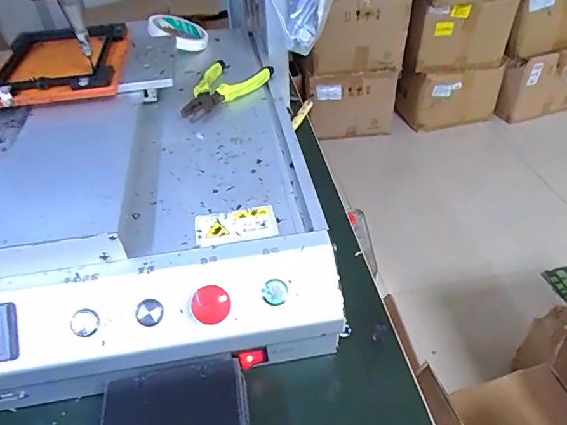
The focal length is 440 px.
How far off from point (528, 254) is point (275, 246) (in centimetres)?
164.3

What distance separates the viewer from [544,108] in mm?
2067

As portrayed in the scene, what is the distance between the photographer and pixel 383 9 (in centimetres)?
162.7

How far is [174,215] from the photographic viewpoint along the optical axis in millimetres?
406

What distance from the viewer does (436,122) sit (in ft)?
6.688

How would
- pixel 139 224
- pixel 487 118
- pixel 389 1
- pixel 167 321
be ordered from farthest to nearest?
pixel 487 118 → pixel 389 1 → pixel 139 224 → pixel 167 321

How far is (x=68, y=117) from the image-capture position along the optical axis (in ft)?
1.701

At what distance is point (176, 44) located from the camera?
649mm

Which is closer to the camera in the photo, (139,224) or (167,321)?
(167,321)

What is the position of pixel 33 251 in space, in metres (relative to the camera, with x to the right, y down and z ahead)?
(-0.197, 0.031, 0.350)

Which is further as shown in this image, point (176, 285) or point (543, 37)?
point (543, 37)

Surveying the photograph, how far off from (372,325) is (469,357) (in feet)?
3.381

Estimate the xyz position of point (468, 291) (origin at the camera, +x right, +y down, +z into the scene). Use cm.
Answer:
(59.4, 25.3, 142.4)

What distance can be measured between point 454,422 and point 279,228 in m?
0.391

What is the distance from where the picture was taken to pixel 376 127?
2071mm

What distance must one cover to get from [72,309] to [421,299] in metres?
1.250

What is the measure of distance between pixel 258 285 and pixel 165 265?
0.078 metres

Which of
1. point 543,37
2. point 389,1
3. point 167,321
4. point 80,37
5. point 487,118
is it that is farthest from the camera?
point 487,118

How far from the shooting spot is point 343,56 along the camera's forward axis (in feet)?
5.756

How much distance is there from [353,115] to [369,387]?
1734 millimetres

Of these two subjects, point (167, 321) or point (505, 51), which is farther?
point (505, 51)

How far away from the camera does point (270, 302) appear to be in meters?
0.360

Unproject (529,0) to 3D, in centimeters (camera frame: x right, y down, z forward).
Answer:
(96.6, -83.1, 174.2)
